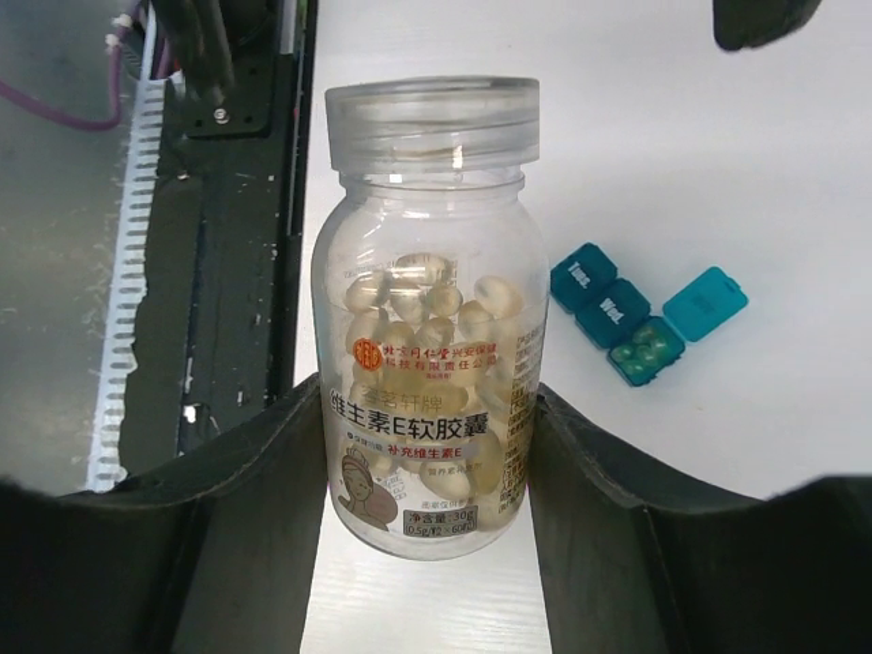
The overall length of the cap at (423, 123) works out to 37 millimetres.
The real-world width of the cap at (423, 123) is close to 14 millimetres.
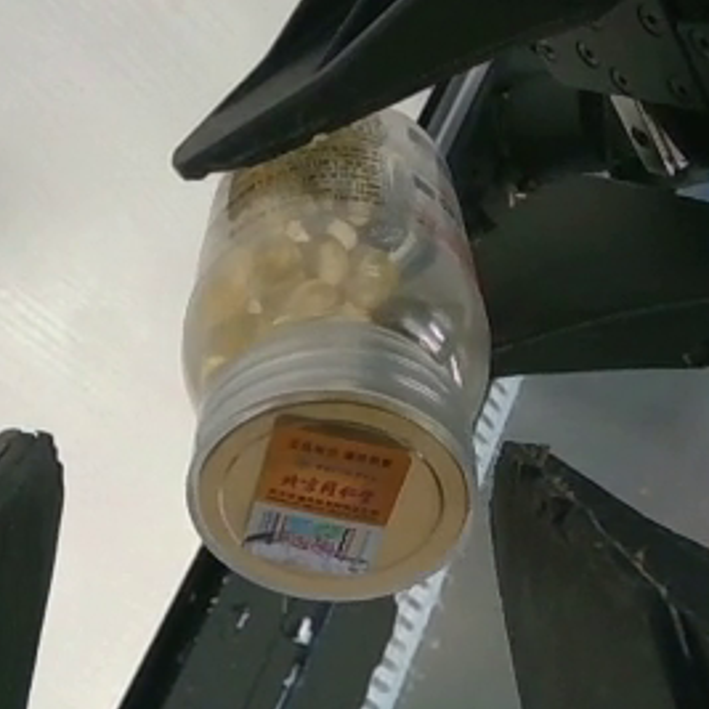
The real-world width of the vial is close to 48 millimetres.
